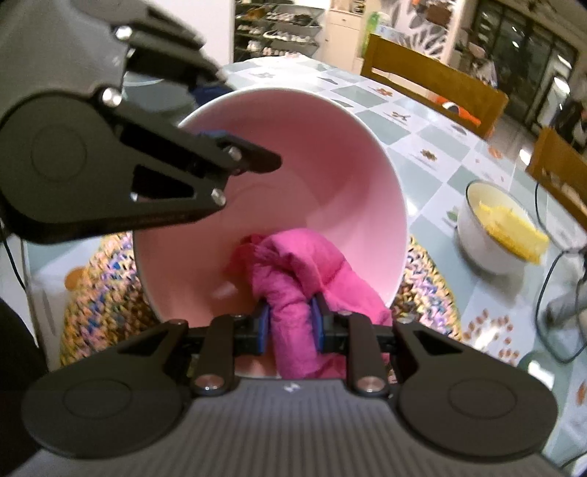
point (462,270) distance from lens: 25 centimeters
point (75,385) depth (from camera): 4 centimeters
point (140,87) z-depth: 32 centimeters
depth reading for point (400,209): 14 centimeters
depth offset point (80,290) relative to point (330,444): 15 centimeters
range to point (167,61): 10 centimeters
